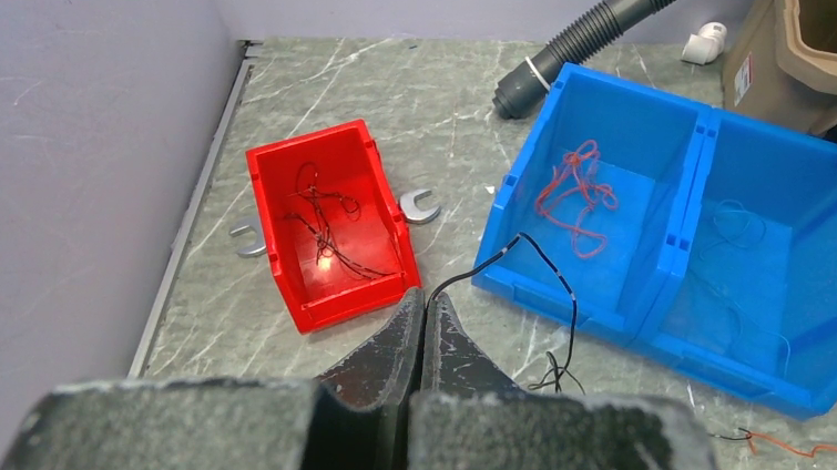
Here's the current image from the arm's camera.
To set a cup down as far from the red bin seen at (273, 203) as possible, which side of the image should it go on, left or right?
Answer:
right
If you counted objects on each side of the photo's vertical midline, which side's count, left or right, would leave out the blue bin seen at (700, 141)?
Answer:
left
